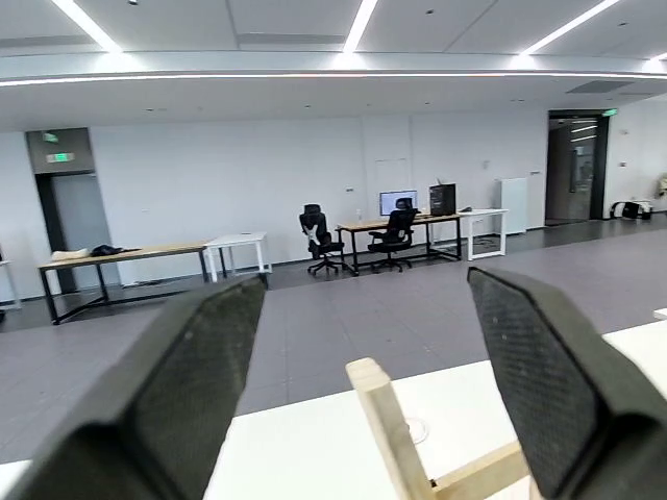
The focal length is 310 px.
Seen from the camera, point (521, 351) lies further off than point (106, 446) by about 0.025 metres.
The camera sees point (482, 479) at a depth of 0.199 metres.
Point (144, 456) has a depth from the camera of 0.050 metres.
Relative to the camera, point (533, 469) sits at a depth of 0.067 metres.
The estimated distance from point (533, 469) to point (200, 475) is 0.069 metres.
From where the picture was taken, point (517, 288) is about 0.072 metres away.
